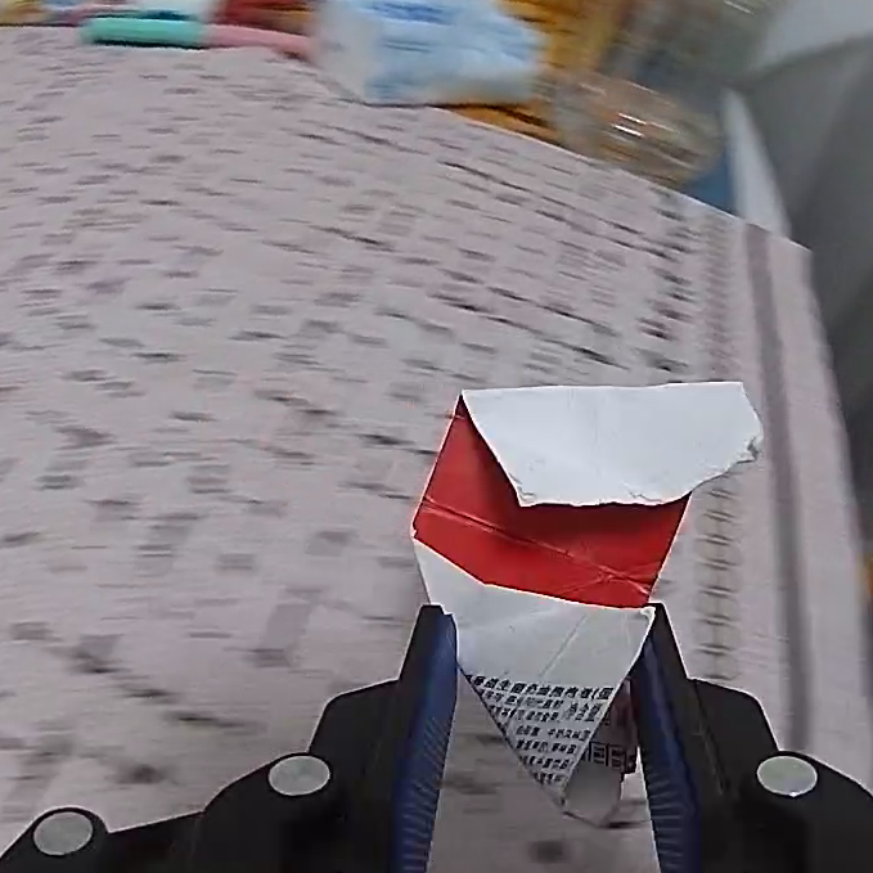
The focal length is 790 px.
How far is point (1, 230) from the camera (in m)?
0.264
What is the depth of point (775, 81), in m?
0.799
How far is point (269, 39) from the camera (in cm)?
46.5
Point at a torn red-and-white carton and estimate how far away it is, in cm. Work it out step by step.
Pixel: (554, 496)
Edges: (420, 503), (649, 595)
Span in pixels = √((649 - 420)² + (595 - 503)²) = 247 px
Actual span ≈ 4.4 cm
Depth = focal length × actual span / span in pixels = 790 × 4.4 / 247 = 14.1 cm
